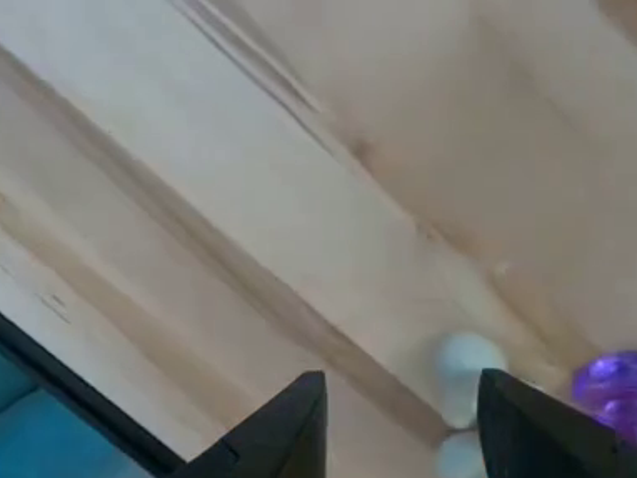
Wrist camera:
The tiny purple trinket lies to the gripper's right.
